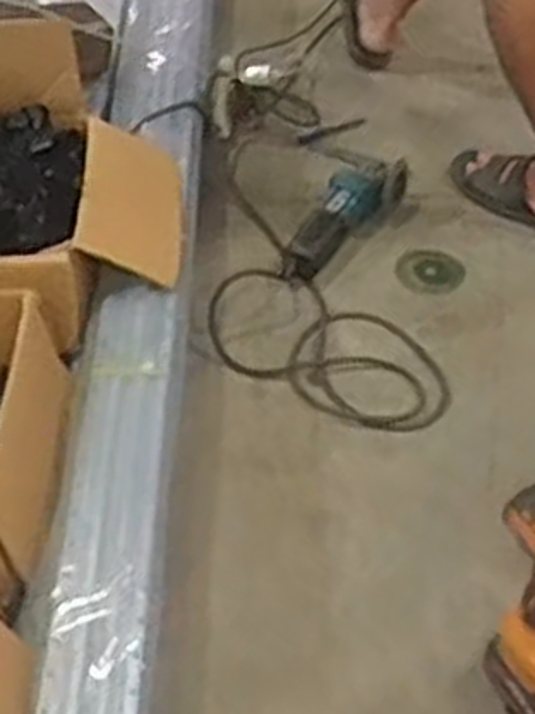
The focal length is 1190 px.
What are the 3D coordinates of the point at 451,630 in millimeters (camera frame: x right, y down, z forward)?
(198, 292, 1288)

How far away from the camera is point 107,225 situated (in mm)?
1449

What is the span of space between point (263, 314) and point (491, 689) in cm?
62.1

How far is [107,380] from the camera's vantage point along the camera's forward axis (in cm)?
136.1

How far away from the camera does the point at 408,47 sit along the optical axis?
7.036 ft

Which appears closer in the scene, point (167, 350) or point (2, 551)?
point (2, 551)

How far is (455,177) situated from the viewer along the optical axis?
1914 mm

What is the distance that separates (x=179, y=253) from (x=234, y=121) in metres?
0.468

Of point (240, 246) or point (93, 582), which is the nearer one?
point (93, 582)

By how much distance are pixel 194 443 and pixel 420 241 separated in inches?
19.94

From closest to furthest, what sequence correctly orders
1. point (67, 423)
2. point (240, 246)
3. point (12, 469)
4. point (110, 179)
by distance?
1. point (12, 469)
2. point (67, 423)
3. point (110, 179)
4. point (240, 246)

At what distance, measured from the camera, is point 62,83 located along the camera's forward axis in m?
1.604

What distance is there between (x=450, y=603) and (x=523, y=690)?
154 millimetres

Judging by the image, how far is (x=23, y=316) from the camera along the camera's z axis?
1364 millimetres

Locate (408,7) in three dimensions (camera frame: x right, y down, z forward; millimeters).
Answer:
(257, -640, 2127)

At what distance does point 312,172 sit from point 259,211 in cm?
14.1

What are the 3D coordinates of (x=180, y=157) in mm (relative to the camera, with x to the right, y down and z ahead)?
(-124, -286, 1699)

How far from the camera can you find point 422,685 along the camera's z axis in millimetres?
1249

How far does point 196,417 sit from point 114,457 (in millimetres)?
287

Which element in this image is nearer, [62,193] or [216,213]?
[62,193]

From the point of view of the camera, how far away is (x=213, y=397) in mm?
1566

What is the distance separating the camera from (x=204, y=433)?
1.534 metres

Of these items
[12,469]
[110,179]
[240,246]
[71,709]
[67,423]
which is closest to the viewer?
[71,709]
